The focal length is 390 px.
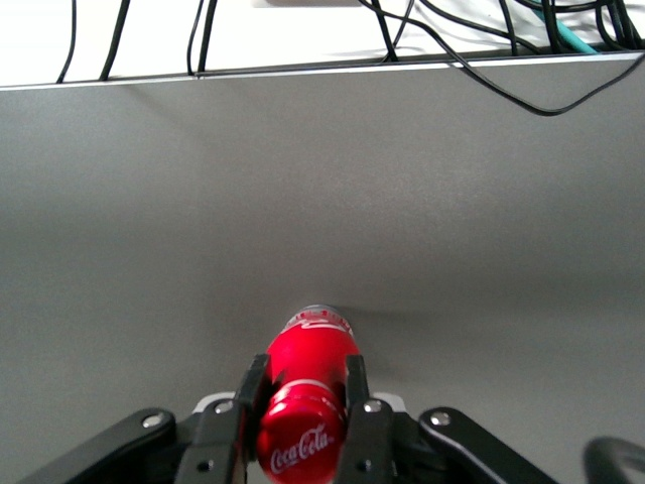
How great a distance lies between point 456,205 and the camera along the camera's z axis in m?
0.297

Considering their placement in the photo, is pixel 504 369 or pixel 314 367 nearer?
pixel 314 367

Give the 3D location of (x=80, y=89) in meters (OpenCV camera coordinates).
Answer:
(-0.191, -0.118, 0.297)

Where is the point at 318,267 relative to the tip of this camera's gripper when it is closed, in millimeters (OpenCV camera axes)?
(4, -34, 137)

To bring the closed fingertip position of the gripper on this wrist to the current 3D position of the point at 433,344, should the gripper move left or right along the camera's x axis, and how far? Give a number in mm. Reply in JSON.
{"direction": "right", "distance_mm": 90}

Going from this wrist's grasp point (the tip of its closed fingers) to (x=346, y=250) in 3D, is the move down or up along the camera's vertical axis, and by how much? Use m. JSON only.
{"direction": "up", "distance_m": 0.047}

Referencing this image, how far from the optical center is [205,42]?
0.304 meters

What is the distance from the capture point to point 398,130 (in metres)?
0.299

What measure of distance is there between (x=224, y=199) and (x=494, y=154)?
21.0 cm

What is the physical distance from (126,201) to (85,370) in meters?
0.129

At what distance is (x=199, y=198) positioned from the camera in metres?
0.295

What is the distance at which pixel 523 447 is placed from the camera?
28.4cm

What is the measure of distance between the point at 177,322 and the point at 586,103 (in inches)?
13.93

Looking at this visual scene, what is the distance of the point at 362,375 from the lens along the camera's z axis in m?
0.130

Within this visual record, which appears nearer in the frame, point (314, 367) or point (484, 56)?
point (314, 367)

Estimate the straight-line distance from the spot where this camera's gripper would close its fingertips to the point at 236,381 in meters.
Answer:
0.150

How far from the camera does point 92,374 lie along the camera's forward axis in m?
0.284

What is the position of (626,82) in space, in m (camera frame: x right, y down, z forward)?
(0.231, -0.124, 0.297)

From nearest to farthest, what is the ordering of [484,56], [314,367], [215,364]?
1. [314,367]
2. [215,364]
3. [484,56]

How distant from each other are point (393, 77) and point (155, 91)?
0.603 ft

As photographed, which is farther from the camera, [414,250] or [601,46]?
[601,46]

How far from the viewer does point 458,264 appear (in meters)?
0.294

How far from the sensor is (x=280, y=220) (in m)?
0.294

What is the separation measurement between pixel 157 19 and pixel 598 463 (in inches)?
18.90

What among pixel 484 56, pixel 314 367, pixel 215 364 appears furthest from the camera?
pixel 484 56

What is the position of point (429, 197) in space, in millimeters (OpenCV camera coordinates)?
(79, -35, 297)

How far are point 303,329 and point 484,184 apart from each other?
0.664 feet
